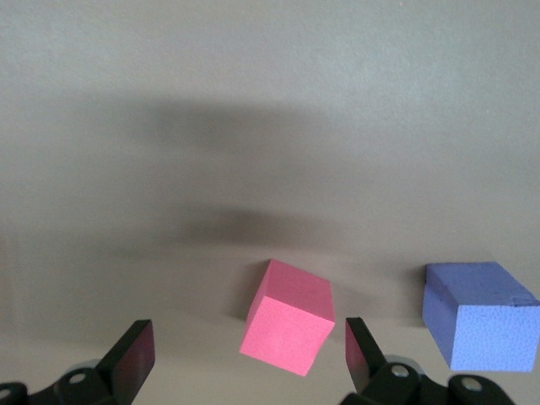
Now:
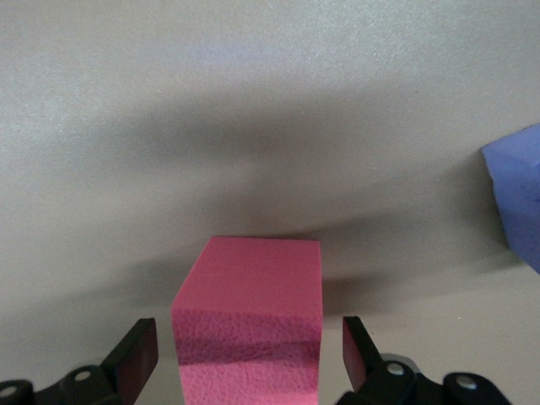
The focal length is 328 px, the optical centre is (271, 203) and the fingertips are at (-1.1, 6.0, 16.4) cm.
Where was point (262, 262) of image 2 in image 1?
[305, 284]
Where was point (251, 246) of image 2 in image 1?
[297, 273]
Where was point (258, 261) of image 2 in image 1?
[303, 283]
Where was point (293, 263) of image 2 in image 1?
[320, 290]
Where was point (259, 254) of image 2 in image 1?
[302, 278]
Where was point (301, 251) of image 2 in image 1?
[322, 284]
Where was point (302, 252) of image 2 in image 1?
[322, 285]
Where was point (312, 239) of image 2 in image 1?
[327, 279]
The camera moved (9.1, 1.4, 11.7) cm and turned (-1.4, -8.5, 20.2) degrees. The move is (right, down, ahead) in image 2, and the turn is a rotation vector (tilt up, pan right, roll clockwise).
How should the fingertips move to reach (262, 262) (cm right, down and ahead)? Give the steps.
In image 1: (305, 284)
Lens distortion: small
Without the rotation = (305, 284) rotated by (1.4, 8.5, -20.2) degrees = (380, 252)
Parallax in x = 380 - 262 = 118 px
Pixels from centre = 380 - 271 = 109 px
Depth = (focal length · move right - pixels from centre · move ahead) / parallax = (328 · 9.1 - 109 · 11.7) / 118 = (2984.8 - 1275.3) / 118 = 1709.5 / 118 = 14.5 cm
Right of the camera = (x - centre x) · depth / focal length = (262 - 271) · 14.5 / 328 = -0.4 cm
Down from the camera = (y - centre y) · depth / focal length = (262 - 203) · 14.5 / 328 = 2.6 cm
Offset = (right, down, depth) - fingertips = (-0.4, 2.6, 14.5) - (-1.1, 6.0, 16.4) = (0.7, -3.4, -1.9) cm
If I closed now, would that point be between the fingertips? no
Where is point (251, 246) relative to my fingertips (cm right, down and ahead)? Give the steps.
In image 1: (297, 273)
Lens distortion: small
Without the rotation = (297, 273) rotated by (1.4, 8.5, -20.2) degrees = (368, 244)
Parallax in x = 368 - 251 = 117 px
Pixels from centre = 368 - 271 = 97 px
Depth = (focal length · move right - pixels from centre · move ahead) / parallax = (328 · 9.1 - 97 · 11.7) / 117 = (2984.8 - 1134.9) / 117 = 1849.9 / 117 = 15.8 cm
Right of the camera = (x - centre x) · depth / focal length = (251 - 271) · 15.8 / 328 = -1.0 cm
Down from the camera = (y - centre y) · depth / focal length = (246 - 203) · 15.8 / 328 = 2.1 cm
Offset = (right, down, depth) - fingertips = (-1.0, 2.1, 15.8) - (-1.1, 6.0, 16.4) = (0.1, -3.9, -0.6) cm
If I closed now, would that point be between the fingertips? no
